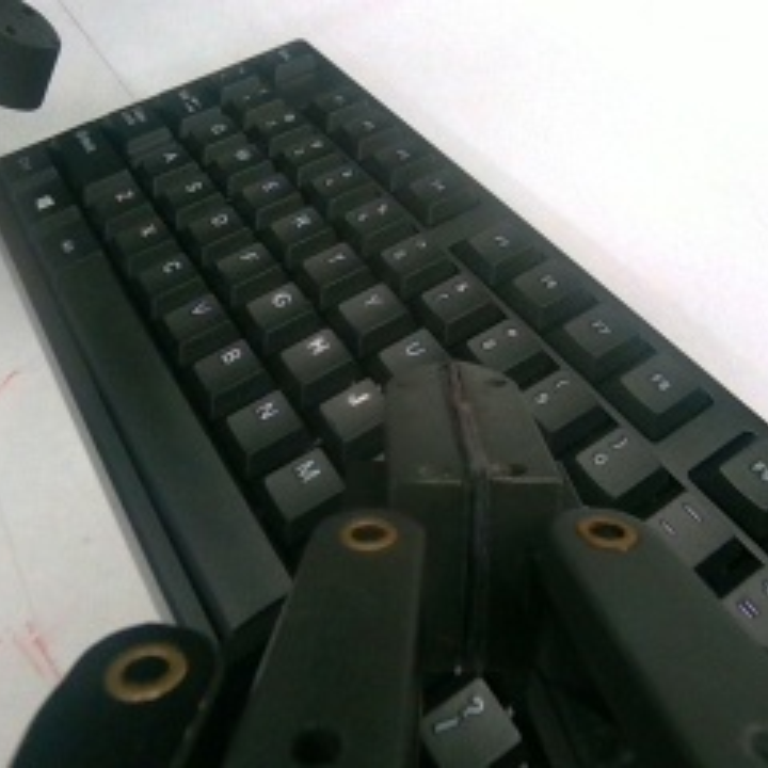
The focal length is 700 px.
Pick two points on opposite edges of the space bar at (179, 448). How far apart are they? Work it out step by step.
True size ≈ 1.6 cm
Edges: (140, 468), (206, 436)
Size in the image = √((206 − 140)² + (468 − 436)²) = 73 px
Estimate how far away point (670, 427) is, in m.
0.152
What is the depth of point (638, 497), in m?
0.142
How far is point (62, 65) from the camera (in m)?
0.293
